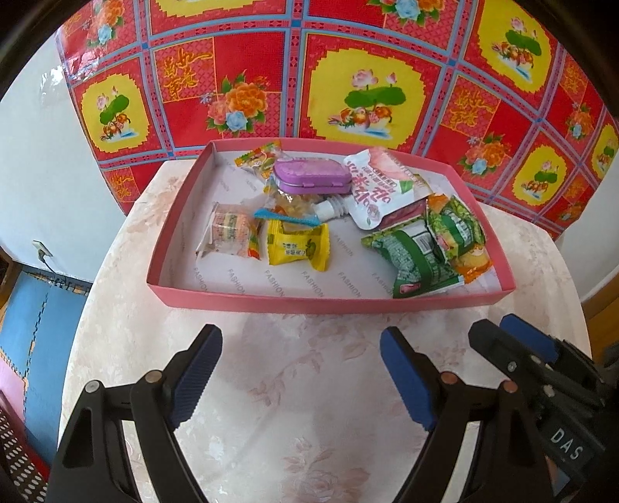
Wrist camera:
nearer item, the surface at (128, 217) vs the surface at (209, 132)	the surface at (128, 217)
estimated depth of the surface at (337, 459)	10 centimetres
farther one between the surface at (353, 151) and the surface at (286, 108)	the surface at (353, 151)
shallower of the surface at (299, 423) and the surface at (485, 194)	the surface at (299, 423)
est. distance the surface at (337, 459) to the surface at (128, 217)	26 centimetres
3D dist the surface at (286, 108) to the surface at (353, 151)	8 centimetres
